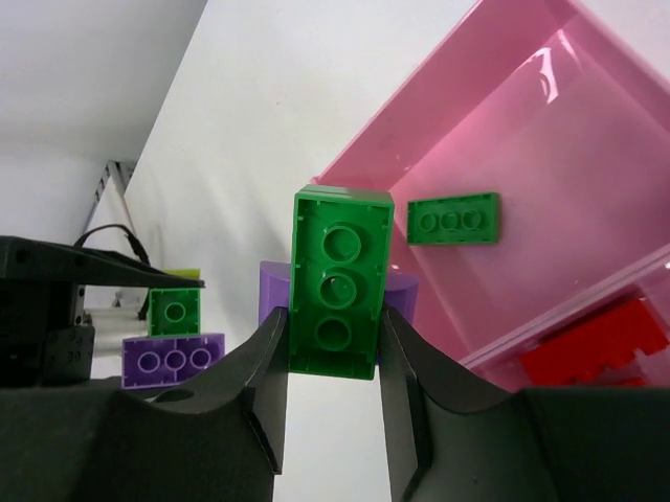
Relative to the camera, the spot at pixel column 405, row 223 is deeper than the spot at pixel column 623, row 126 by 9.1 centimeters.
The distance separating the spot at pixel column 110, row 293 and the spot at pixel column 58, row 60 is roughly 35.3 centimeters.
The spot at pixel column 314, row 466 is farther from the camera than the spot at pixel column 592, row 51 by 13.2 centimeters.
